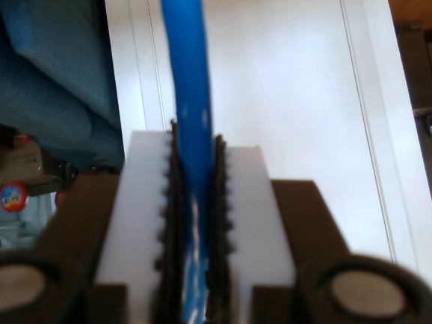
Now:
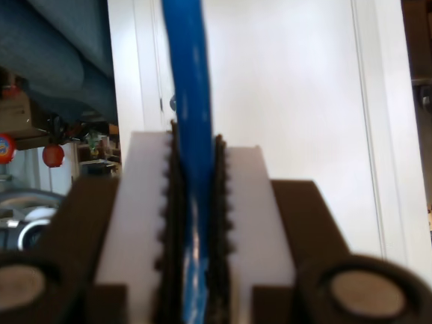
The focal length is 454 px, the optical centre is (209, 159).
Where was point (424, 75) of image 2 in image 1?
[428, 104]
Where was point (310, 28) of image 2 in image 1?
[309, 70]
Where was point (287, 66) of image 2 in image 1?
[289, 107]
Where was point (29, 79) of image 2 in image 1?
[38, 136]
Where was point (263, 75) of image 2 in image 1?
[266, 118]
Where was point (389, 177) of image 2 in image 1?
[398, 213]
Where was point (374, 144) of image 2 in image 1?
[381, 181]
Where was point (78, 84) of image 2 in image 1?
[85, 136]
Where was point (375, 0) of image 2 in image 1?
[371, 40]
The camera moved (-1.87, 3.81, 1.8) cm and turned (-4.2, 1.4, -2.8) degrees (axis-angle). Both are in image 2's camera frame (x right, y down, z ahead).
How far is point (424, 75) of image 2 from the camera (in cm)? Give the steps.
In image 1: (428, 104)
Lens distortion: small
Without the rotation = (428, 104) rotated by (4.2, -1.4, 2.8) degrees = (420, 81)
Disparity in y = 81 − 75 = 6 px, too small to triangulate
Depth by eye ≈ 331.3 cm
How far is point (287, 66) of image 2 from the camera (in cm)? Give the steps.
In image 1: (289, 107)
Lens distortion: small
Without the rotation = (289, 107) rotated by (4.2, -1.4, 2.8) degrees = (282, 77)
Disparity in y = 77 − 66 = 11 px
Pixels from centre = 77 − 159 = -82 px
Depth = (focal length × move down − pixels from centre × move ahead) / disparity = (454 × 3.81 − (-82) × 1.8) / 11 = (1729.74 − (-147.6)) / 11 = 1877.34 / 11 = 170.7 cm
